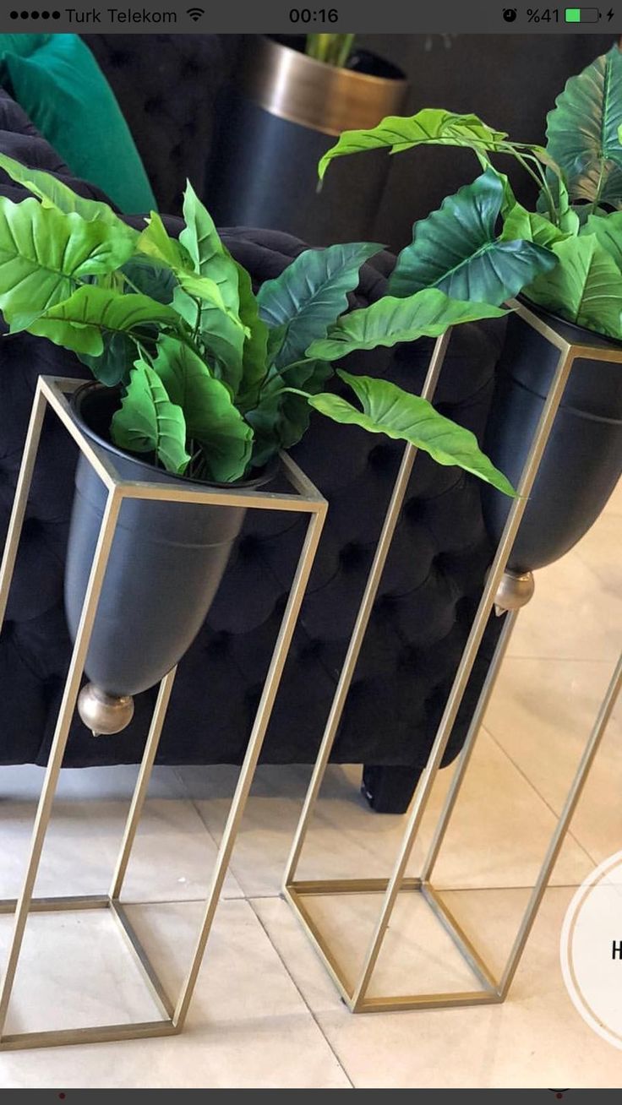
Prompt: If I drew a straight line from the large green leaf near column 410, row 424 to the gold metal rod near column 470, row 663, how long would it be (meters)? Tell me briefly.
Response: I get 0.5 meters.

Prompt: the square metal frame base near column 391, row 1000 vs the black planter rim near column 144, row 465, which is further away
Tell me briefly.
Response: That would be the square metal frame base.

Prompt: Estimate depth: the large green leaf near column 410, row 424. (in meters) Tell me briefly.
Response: Around 1.9 meters.

